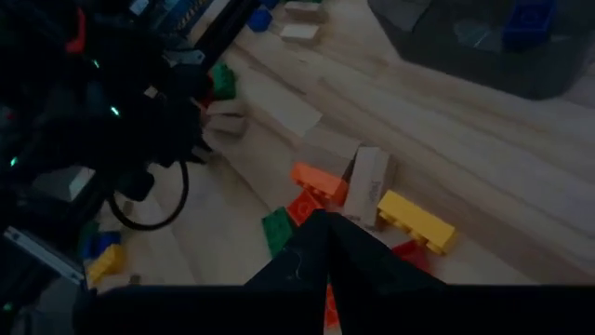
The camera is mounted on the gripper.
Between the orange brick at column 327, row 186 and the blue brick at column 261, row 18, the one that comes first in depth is the orange brick.
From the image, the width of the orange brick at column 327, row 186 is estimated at 27 millimeters.
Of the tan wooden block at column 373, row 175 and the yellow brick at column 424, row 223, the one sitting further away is the tan wooden block.
